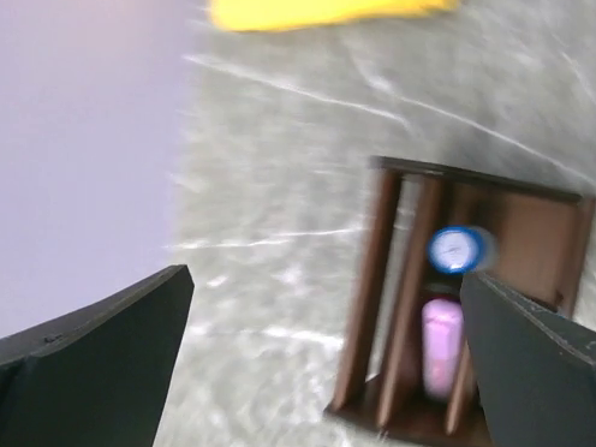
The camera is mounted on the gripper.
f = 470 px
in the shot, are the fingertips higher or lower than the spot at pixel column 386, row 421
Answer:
The fingertips are higher in the shot.
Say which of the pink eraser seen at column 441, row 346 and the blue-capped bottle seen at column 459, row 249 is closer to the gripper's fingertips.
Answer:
It would be the blue-capped bottle.
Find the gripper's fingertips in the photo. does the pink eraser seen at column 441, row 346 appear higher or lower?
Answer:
The pink eraser seen at column 441, row 346 is lower in the photo.
